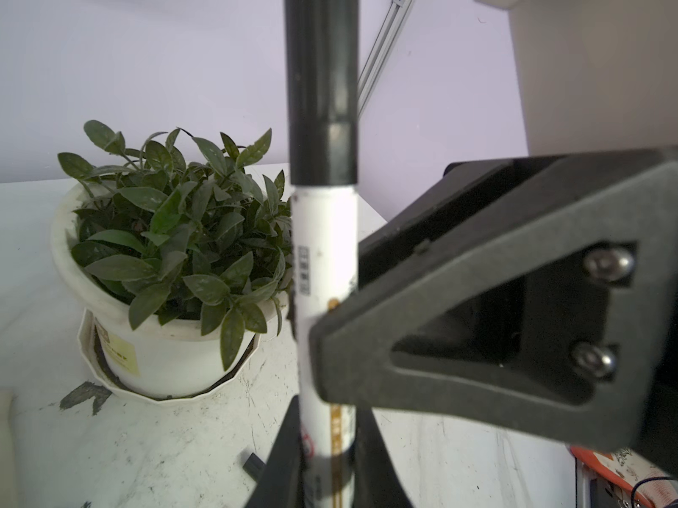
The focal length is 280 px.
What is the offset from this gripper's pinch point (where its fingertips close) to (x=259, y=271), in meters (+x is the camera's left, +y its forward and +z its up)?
(0.050, 0.097, 0.039)

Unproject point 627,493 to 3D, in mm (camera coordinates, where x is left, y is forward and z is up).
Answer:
(-401, 415, -310)

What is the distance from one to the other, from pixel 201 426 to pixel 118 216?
0.18 metres

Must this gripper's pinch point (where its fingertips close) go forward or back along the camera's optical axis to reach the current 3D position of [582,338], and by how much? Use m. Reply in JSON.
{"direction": "back", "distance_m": 0.029}

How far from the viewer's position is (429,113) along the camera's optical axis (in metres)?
0.61

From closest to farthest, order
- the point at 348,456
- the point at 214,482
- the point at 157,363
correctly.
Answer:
the point at 348,456, the point at 157,363, the point at 214,482

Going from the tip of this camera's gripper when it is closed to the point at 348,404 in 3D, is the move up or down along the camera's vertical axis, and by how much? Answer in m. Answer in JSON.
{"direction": "up", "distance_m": 0.021}

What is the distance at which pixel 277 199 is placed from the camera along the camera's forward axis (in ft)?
0.65

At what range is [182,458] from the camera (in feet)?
0.76

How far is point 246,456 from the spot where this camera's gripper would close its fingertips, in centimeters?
21.3

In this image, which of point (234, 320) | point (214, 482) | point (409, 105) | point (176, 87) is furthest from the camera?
point (409, 105)

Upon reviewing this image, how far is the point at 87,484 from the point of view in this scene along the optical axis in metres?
0.20

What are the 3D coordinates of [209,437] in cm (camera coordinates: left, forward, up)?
(11.4, 25.0, -15.0)

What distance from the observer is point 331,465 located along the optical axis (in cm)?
6.1

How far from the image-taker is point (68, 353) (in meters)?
0.24

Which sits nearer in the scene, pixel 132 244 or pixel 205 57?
pixel 132 244

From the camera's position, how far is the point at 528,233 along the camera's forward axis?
5.3 centimetres

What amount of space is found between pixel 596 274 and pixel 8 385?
0.35 m

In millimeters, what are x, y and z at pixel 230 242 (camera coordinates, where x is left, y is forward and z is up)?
(74, 193, 7)

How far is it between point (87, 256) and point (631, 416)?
23.3cm

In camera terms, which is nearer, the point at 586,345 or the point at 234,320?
the point at 586,345

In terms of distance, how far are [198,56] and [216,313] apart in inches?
15.85

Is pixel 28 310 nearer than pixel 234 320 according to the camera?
No

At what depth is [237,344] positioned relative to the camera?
136 millimetres

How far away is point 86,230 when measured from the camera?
6.78 inches
